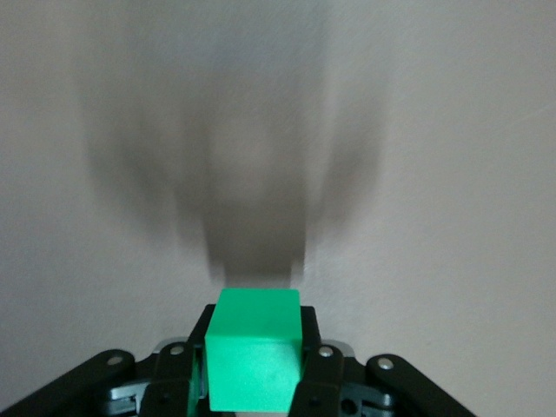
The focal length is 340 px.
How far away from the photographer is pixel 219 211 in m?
0.184

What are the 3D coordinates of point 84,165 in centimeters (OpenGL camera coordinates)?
(-10.2, 2.4, -17.4)

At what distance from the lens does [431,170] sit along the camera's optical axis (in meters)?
0.174

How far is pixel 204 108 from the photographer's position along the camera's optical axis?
6.49 inches

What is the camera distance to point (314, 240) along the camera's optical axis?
18.8cm

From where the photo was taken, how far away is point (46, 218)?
183 millimetres

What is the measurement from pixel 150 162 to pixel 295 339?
11.7 cm

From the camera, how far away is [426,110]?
164mm

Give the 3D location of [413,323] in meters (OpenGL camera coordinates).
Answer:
(0.080, -0.068, -0.203)

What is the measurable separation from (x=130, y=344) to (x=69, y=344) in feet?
0.126

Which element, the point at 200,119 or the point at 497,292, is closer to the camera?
the point at 200,119

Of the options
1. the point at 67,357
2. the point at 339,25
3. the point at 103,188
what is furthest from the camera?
the point at 67,357

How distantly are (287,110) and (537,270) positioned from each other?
169 millimetres

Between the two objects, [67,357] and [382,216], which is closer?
[382,216]

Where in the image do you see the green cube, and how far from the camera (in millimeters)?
[254, 360], 114 millimeters

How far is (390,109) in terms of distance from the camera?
16.4 cm

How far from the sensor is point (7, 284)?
195 millimetres

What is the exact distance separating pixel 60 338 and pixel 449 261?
238 mm
